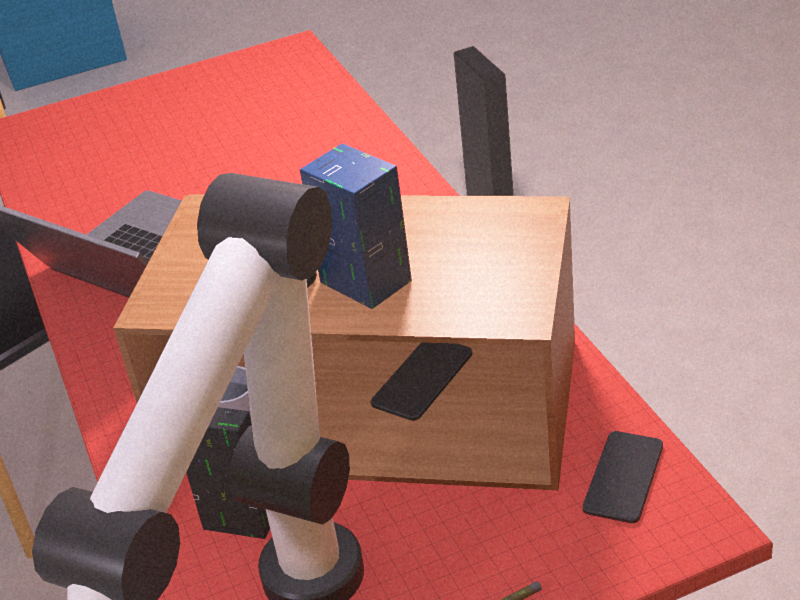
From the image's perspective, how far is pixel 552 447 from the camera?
1.56 metres

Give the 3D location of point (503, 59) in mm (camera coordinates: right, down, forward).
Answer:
(310, -721, 3945)

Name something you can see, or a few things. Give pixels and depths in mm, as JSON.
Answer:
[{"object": "phone", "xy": [623, 477], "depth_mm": 1597}]

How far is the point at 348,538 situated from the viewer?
1531 mm

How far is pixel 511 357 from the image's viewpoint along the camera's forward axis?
1795 mm

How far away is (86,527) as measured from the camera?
46.62 inches

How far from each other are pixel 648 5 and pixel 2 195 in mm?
2457

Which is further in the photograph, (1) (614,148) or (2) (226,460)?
(1) (614,148)

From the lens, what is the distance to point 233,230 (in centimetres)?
125.1

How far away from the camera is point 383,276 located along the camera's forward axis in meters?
1.53

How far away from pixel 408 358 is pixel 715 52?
2.37m

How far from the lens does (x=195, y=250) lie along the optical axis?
167.5 centimetres

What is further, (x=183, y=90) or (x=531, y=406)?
(x=183, y=90)

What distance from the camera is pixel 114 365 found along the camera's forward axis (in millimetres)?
1891

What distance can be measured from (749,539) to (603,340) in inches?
54.05

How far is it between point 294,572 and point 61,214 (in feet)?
3.23

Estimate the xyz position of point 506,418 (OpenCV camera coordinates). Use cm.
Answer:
(13.8, 15.3, 170.0)

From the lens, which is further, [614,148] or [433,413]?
[614,148]
